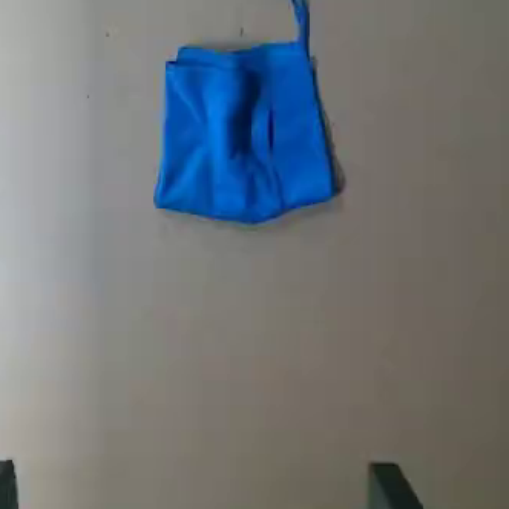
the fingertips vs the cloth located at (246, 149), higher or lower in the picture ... lower
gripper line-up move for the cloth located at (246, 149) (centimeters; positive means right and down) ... (2, -11)
